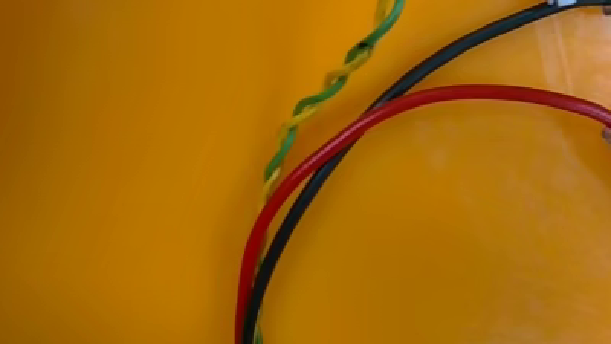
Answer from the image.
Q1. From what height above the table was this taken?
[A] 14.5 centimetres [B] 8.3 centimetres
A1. B

